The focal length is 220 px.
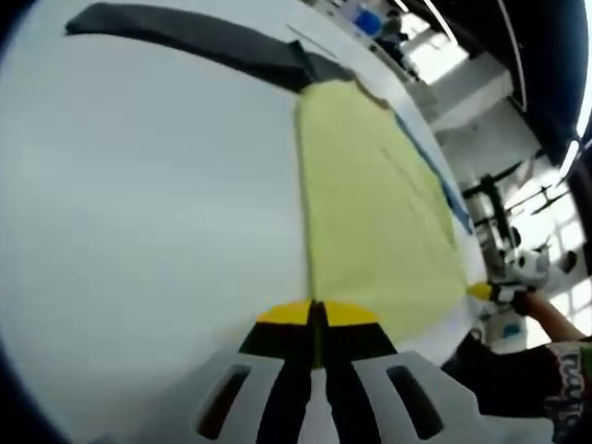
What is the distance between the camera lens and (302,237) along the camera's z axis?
0.141 m

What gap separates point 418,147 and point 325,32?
412 millimetres

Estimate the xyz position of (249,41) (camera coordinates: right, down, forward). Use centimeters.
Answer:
(-6.3, -21.3, 19.6)

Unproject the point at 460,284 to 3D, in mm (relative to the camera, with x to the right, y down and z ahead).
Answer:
(286, 118, 301)

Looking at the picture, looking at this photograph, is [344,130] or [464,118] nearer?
[344,130]

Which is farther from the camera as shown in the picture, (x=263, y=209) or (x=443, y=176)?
(x=443, y=176)

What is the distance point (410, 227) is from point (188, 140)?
0.800 feet

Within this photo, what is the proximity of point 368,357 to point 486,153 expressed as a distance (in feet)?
16.452

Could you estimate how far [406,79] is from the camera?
2033mm

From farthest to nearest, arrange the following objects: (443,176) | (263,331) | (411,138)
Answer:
(443,176) > (411,138) > (263,331)

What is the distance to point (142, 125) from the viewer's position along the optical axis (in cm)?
9.8

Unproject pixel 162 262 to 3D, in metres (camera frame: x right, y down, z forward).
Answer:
(-0.061, 0.019, 0.086)

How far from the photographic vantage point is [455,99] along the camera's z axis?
2.748 m

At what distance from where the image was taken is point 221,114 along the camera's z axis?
0.138m

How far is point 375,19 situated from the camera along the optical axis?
1.532 metres

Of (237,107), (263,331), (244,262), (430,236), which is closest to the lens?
(263,331)

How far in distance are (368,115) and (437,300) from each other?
28.3 cm

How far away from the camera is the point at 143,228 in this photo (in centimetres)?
8.6

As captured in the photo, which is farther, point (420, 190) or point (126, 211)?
point (420, 190)

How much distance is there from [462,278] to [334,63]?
1.505 feet

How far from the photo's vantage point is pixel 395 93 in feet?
1.974

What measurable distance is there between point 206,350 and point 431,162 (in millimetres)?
570

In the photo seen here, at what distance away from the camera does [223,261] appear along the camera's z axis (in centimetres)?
10.5
